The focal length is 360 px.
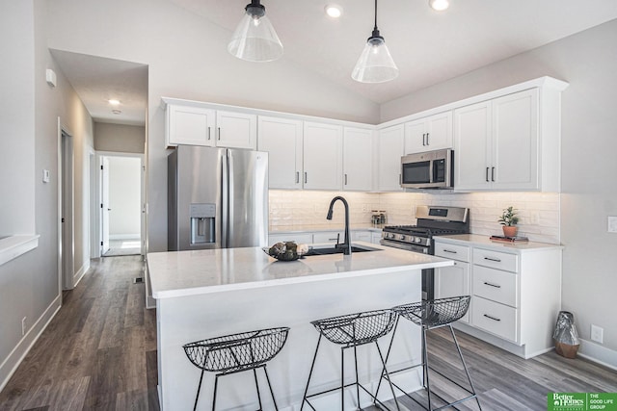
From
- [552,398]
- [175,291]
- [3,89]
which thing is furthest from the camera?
[3,89]

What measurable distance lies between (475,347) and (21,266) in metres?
3.82

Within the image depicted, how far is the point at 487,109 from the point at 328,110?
2.21 m

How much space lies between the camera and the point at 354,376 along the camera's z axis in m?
2.25

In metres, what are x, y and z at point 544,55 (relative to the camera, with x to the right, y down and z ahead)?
(2.14, -1.37, 3.28)

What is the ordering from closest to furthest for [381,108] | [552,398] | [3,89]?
1. [552,398]
2. [3,89]
3. [381,108]

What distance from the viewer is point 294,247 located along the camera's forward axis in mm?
2219

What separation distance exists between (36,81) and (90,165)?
3923 mm

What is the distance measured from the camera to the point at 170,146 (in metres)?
3.91

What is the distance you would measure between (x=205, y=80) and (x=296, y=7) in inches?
55.6

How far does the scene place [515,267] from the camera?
2.92 meters

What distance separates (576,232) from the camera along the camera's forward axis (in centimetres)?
305

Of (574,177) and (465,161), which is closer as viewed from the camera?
(574,177)

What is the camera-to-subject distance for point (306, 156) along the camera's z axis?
456cm

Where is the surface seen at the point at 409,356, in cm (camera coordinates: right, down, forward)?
(68, 102, 244)

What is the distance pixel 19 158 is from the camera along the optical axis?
3078mm

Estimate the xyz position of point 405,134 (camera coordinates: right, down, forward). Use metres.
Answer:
(1.20, -0.89, 4.48)

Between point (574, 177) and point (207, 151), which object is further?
point (207, 151)

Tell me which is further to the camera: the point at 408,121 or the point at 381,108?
the point at 381,108

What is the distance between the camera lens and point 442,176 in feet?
12.8

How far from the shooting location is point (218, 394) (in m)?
1.88

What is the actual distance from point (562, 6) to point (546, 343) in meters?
2.72

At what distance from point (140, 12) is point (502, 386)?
4931 millimetres
